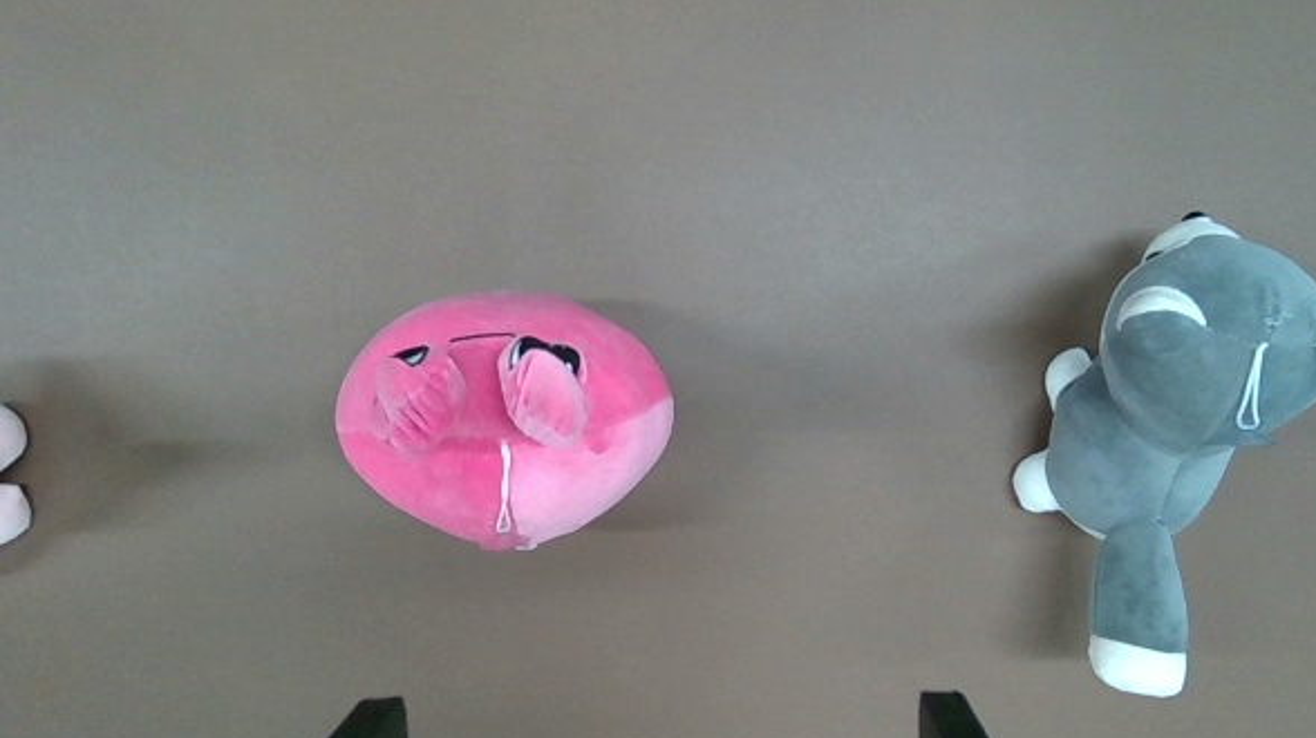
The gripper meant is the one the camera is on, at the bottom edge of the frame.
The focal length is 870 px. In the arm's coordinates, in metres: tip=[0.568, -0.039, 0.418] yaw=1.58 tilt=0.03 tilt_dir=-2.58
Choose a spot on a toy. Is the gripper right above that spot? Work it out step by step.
Toy: at (500, 412)
Spot straight below the gripper: (710, 427)
Offset right in the image ≈ -0.100 m
Offset up in the image ≈ 0.029 m
Image right, in the arm's axes = (cos(yaw), sin(yaw)) = (cos(1.58), sin(1.58)) = (-0.009, 1.000)
Image up, in the arm's axes = (-sin(yaw), cos(yaw)) = (-1.000, -0.009)
Move = offset right × image right + offset up × image up = -0.100 × (-0.009, 1.000) + 0.029 × (-1.000, -0.009) = (-0.028, -0.100) m
Goal = tip + move = (0.568, -0.039) + (-0.028, -0.100) = (0.540, -0.139) m
Length of the move = √((-0.028)² + (-0.100)²) = 0.104 m
Lined up (within 0.02 m)? 0.104 ≥ 0.02, so no
